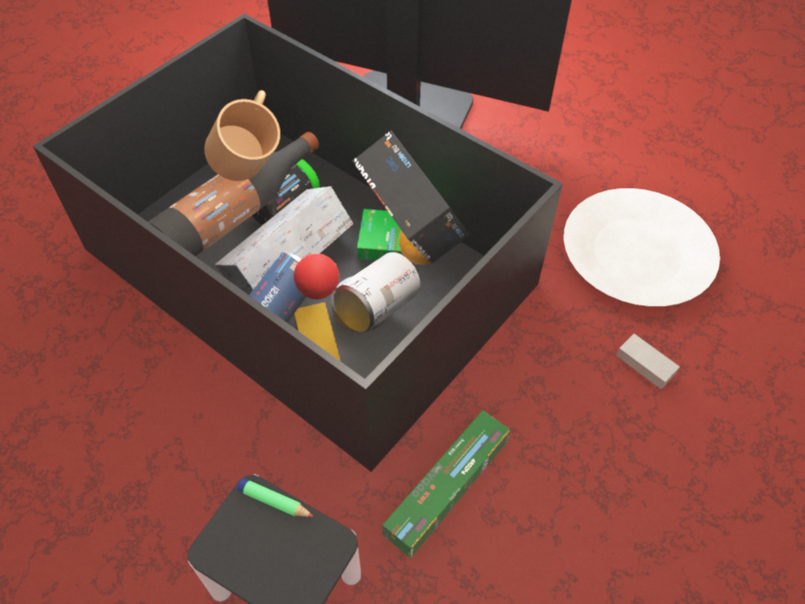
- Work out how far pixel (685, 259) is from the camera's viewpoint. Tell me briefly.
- It's 1.22 m away.
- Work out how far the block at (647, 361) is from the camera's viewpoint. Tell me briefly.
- It's 1.09 m away.
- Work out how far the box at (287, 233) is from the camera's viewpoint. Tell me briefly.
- It's 1.13 m away.
